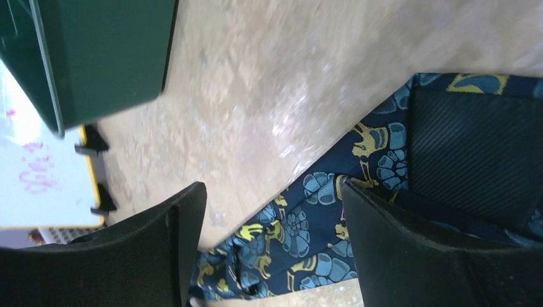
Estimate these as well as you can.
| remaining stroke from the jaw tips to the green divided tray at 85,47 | 6.8 cm |
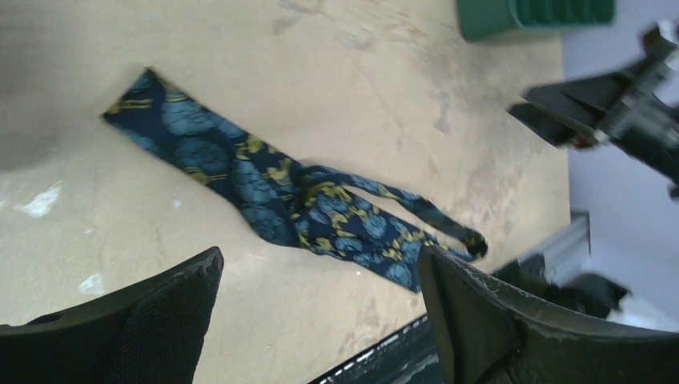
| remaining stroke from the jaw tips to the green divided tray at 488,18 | 37.3 cm |
